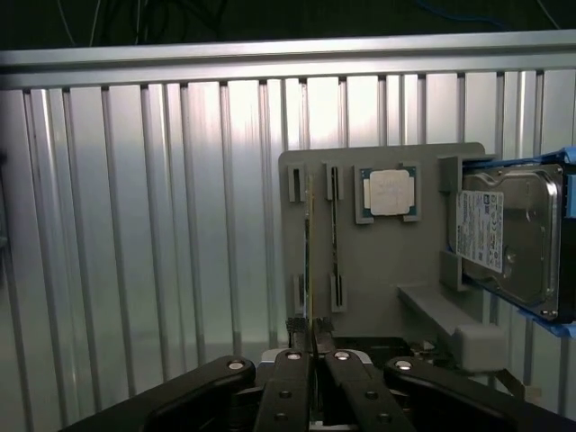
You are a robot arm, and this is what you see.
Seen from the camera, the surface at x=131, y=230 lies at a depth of 37 cm.
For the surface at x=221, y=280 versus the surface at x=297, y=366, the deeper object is the surface at x=221, y=280.
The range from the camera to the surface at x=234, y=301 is 38 cm.
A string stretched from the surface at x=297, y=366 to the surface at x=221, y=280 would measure 28 cm.
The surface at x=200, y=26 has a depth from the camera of 117 cm.
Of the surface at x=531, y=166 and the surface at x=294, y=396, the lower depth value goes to the surface at x=294, y=396.
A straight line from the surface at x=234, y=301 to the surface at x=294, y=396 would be 30 cm long.
